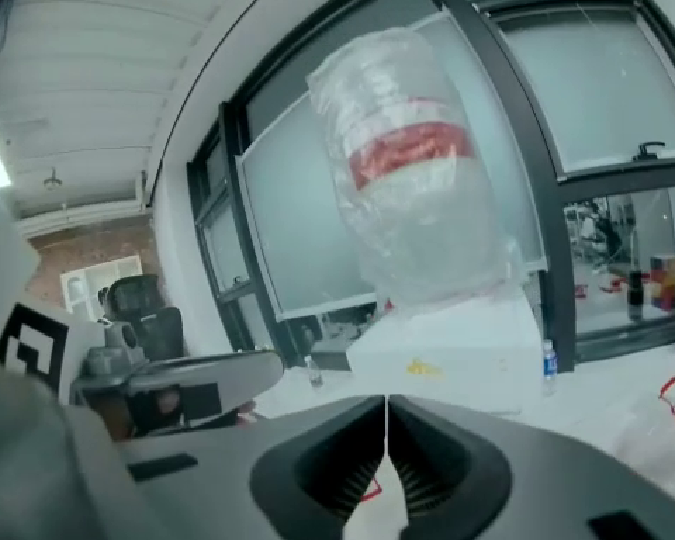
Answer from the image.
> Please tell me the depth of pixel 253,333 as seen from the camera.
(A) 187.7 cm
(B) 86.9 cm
(A)
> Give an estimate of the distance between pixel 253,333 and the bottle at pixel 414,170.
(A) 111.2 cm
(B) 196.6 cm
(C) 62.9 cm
(B)
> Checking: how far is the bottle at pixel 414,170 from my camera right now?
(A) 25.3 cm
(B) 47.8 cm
(A)
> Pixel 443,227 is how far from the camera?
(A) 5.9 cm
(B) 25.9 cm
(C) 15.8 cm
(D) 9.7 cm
(B)
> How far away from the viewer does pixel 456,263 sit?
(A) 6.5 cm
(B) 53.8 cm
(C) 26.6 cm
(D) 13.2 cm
(C)
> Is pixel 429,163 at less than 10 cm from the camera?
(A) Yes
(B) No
(B)
